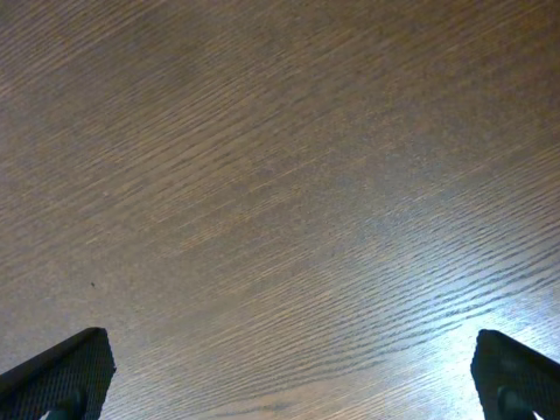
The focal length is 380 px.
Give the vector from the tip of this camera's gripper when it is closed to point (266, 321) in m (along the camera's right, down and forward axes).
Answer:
(-0.011, 0.041, 0.163)

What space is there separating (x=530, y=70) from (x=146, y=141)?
236 mm

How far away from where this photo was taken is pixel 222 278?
0.253m

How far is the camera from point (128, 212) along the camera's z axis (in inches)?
9.72

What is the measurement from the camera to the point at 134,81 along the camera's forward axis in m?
0.230

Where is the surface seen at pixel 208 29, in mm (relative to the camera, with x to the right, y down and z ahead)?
(-42, -106, 223)

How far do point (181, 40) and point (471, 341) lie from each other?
270 millimetres

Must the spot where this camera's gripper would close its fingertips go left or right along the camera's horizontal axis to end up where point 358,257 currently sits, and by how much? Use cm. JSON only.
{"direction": "right", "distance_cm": 5.0}

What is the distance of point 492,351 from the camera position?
3.34 inches

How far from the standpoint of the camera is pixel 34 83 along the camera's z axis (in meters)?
0.233

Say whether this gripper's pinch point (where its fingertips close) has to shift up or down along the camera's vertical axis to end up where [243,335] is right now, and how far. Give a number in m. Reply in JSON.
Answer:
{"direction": "down", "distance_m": 0.052}

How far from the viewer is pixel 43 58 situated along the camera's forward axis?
230 millimetres

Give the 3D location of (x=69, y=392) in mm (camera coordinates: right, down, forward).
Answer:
(-44, 38, 79)

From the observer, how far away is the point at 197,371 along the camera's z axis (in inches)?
10.50

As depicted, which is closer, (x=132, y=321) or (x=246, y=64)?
(x=246, y=64)

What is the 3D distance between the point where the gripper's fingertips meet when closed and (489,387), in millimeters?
48

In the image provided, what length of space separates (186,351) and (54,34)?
219mm

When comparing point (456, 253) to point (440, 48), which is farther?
point (456, 253)

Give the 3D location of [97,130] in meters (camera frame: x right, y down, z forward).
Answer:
(-0.113, -0.050, 0.237)

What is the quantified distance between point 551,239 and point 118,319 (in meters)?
0.292

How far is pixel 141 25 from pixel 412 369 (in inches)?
11.09

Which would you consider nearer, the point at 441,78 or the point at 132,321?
the point at 441,78

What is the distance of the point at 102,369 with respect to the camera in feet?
0.304

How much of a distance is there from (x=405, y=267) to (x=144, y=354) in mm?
189

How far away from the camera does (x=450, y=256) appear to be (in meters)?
0.244
